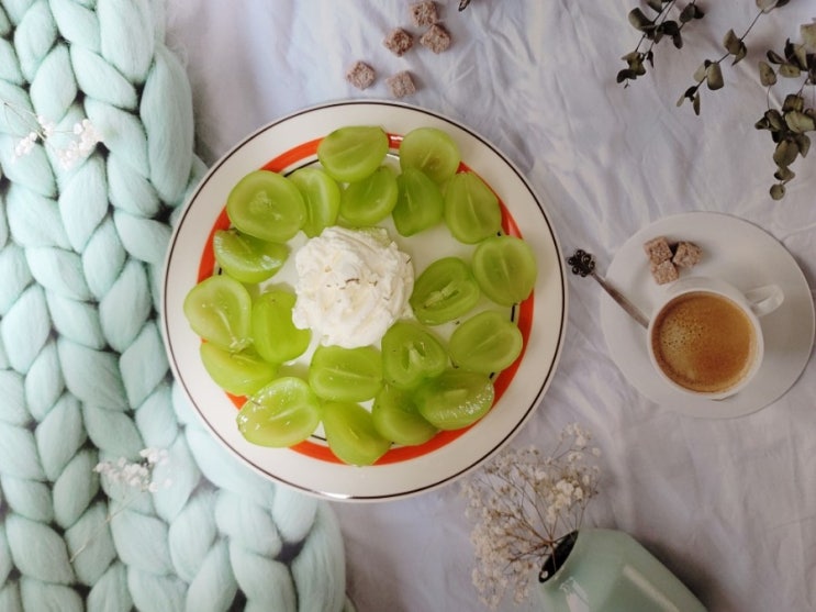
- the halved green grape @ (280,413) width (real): 3.0 centimetres
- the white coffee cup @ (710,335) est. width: 5.8 centimetres
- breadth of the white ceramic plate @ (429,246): 19.3 centimetres
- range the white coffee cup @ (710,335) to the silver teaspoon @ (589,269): 6.5 centimetres
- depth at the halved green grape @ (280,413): 50.3 centimetres
